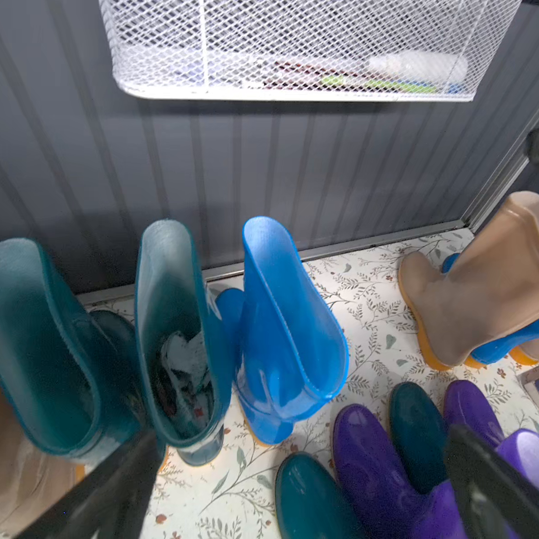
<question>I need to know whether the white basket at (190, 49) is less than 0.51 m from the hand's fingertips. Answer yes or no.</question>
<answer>Yes.</answer>
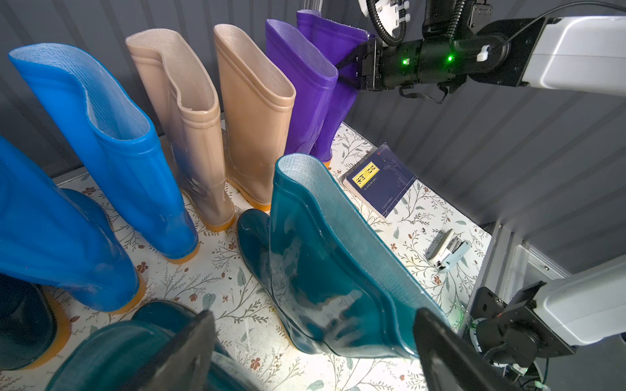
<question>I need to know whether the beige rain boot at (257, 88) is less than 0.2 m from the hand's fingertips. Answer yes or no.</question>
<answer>No.</answer>
